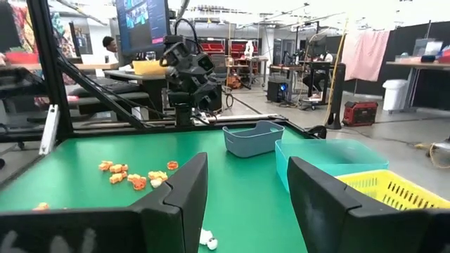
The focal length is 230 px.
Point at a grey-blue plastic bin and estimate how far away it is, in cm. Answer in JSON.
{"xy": [250, 143], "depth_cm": 54.7}
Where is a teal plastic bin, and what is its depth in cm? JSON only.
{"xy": [341, 157], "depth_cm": 48.9}
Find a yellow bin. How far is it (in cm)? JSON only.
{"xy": [380, 183], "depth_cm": 38.8}
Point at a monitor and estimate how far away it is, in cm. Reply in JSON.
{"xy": [143, 14], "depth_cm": 109.7}
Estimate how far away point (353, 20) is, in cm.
380.4
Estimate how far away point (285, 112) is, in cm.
330.5
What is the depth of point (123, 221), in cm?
3.6
